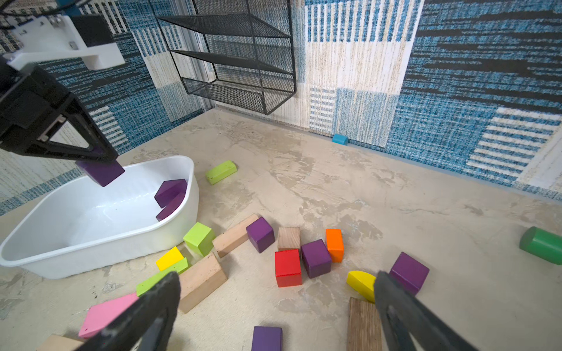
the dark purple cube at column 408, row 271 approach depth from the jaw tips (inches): 3.5
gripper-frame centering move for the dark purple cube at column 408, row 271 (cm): right by 14.4, then down by 9.9
